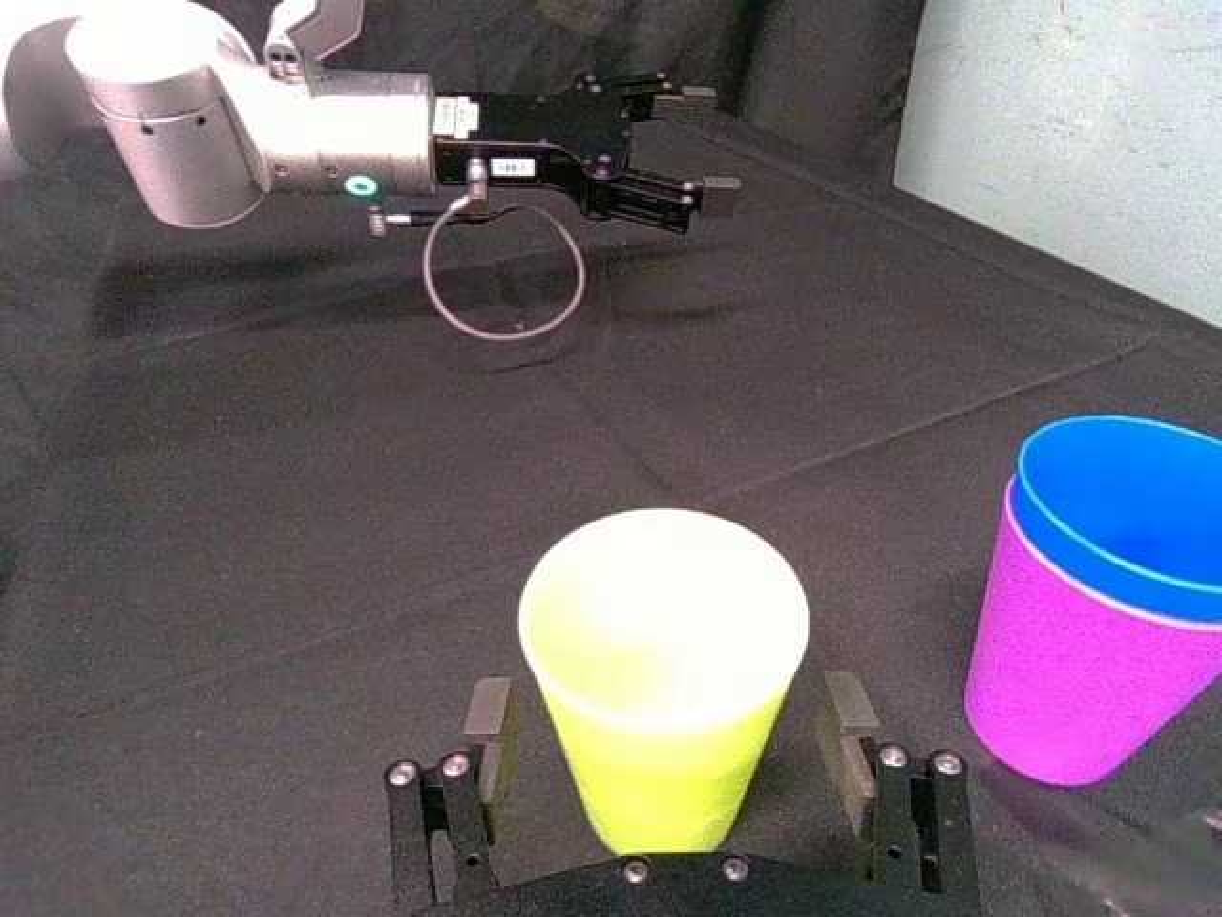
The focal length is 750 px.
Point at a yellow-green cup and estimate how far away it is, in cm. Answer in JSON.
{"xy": [663, 621], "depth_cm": 19.9}
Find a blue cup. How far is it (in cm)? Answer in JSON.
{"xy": [1117, 495], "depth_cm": 21.1}
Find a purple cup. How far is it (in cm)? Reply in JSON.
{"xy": [1079, 673], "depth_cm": 18.0}
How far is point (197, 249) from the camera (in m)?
0.544
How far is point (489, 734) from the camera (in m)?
0.163
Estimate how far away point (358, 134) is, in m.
0.343
